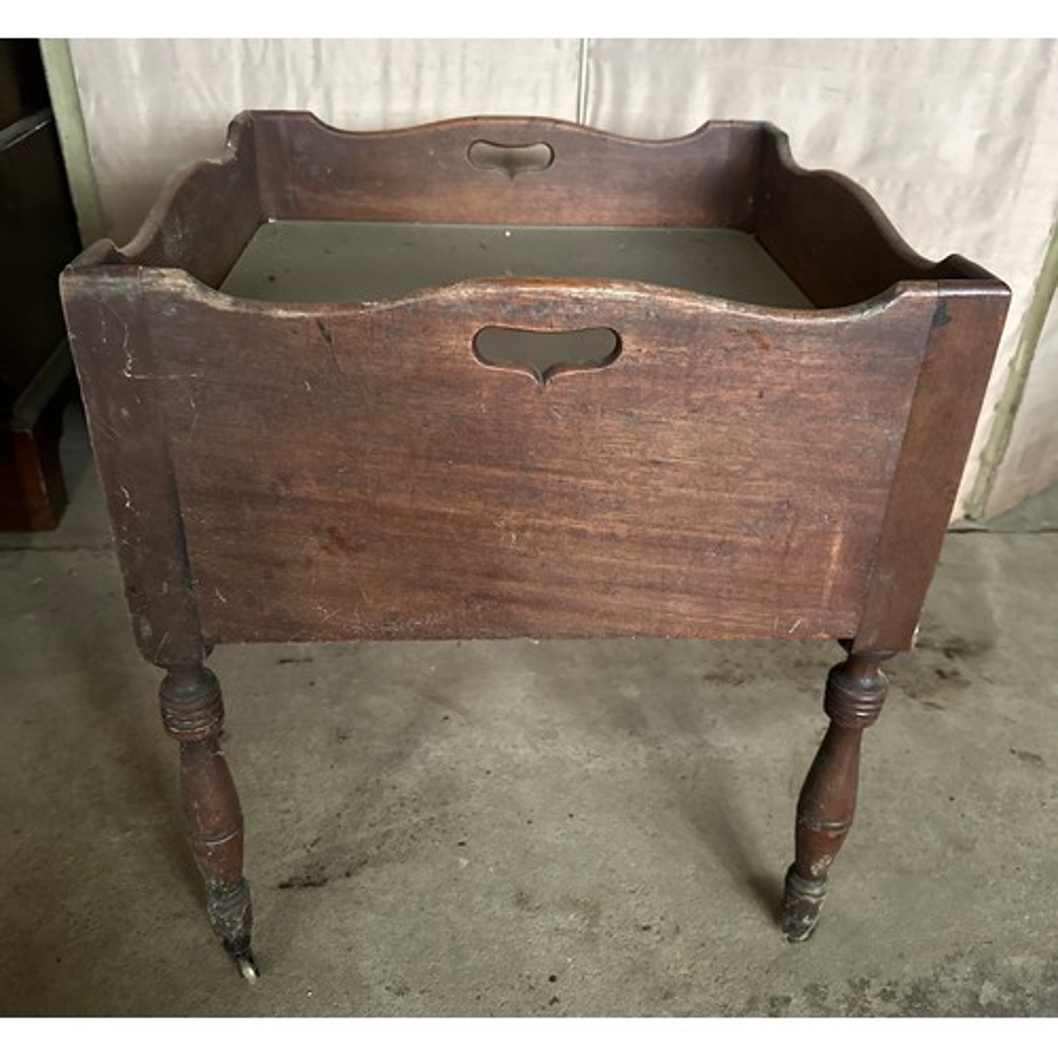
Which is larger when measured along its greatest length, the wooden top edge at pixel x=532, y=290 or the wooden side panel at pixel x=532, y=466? The wooden top edge.
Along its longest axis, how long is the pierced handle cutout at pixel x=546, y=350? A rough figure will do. 4 inches.
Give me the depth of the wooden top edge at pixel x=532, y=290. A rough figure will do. 39 inches.
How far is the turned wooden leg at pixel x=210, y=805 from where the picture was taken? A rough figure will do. 47 inches.
